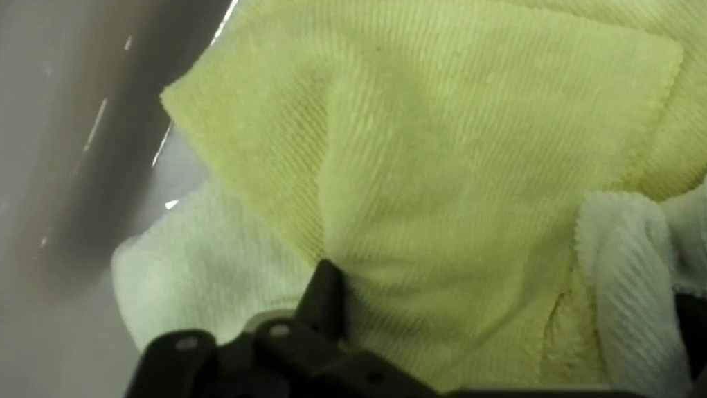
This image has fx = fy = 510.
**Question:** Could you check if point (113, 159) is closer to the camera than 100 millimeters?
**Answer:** nope

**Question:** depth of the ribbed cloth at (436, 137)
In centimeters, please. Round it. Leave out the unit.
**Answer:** 14

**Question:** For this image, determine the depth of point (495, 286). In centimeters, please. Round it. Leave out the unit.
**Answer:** 14

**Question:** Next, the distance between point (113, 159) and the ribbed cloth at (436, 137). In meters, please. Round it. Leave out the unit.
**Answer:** 0.11

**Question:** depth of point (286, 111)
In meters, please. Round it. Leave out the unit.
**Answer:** 0.14

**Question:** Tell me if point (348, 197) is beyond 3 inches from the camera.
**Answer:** yep

